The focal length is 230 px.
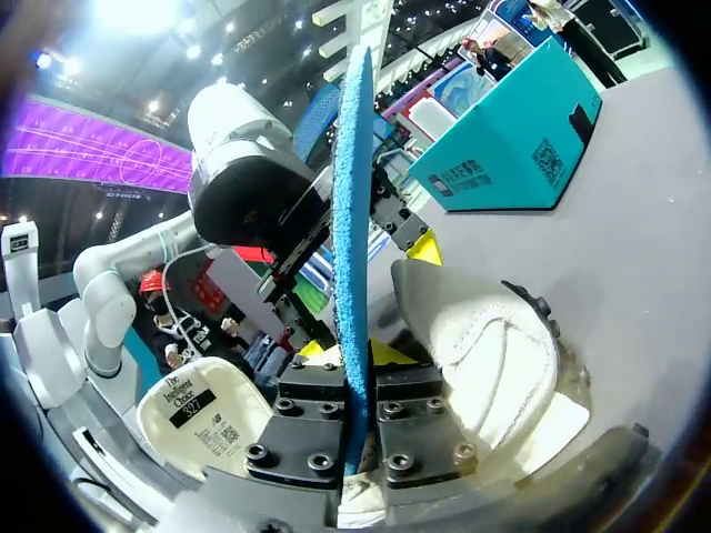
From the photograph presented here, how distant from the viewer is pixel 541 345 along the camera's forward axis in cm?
6.2

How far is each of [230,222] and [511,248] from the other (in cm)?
26.9

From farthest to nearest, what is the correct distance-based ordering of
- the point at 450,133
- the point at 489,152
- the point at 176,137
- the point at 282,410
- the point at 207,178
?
the point at 176,137
the point at 450,133
the point at 489,152
the point at 207,178
the point at 282,410

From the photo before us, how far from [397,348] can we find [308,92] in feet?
26.469

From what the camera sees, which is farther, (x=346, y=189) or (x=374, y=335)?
(x=374, y=335)

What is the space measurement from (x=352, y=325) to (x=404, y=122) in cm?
834.8

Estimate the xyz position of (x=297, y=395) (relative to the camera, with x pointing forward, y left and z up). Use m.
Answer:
(0.071, 0.023, -0.050)

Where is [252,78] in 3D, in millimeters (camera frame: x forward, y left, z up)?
(4430, 2857, 4691)

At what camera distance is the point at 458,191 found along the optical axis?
39.0 centimetres

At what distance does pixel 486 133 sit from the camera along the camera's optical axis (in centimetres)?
20.0

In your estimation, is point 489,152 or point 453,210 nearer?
point 489,152

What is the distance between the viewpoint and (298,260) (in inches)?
6.94

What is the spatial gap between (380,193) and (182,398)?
0.604 feet

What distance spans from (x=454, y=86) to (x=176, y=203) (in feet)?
31.127

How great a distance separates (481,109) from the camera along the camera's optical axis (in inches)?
6.92

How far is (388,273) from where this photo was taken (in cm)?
58.4

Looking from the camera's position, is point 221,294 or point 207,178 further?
point 221,294

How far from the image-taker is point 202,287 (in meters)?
4.828

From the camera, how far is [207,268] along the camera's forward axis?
485.9 centimetres

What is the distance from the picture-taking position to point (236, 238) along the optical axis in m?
0.143

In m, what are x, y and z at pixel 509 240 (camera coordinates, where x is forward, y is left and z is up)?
(0.240, -0.177, 0.018)

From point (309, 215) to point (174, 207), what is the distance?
7.467m

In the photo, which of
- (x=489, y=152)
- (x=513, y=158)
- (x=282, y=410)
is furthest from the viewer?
(x=489, y=152)
